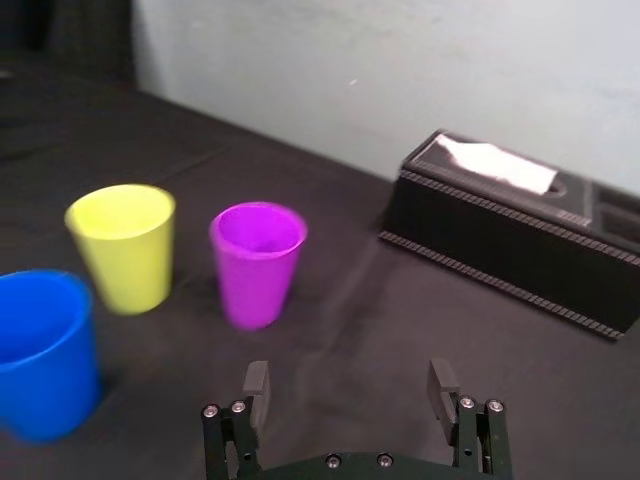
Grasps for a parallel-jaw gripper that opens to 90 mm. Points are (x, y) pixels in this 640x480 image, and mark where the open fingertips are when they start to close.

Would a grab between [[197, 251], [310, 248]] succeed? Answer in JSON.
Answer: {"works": true}

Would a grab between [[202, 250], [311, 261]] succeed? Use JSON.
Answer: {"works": true}

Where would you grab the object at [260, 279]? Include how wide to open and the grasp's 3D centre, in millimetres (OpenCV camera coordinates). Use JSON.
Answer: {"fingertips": [[198, 255], [314, 262]], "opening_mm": 85, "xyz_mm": [-49, 10, 293]}

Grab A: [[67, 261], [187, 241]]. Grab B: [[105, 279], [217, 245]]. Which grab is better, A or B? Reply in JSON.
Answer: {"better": "A", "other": "blocked"}

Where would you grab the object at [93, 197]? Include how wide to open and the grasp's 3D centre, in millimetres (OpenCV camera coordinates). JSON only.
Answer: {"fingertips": [[62, 253], [188, 234]], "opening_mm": 84, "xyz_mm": [-142, -2, 286]}

